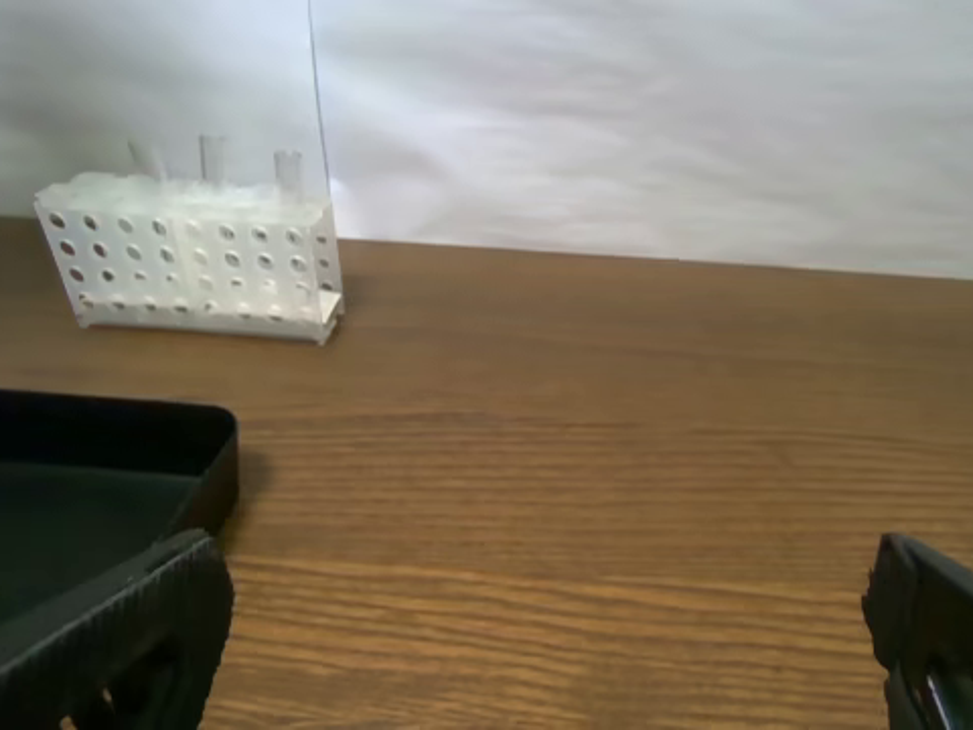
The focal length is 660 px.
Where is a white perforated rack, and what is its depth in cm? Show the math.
Location: (187, 254)
Endpoints: (41, 224), (334, 245)
Apparent size = √((334 - 41)² + (245 - 224)²) = 294 px
True size ≈ 18.5 cm
Distance = focal length × true size / apparent size = 660 × 18.5 / 294 = 41.5 cm
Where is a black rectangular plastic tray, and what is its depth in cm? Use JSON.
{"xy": [51, 479], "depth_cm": 33.3}
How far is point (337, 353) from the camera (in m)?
0.456
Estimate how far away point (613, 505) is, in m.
0.350
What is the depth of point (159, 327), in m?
0.465
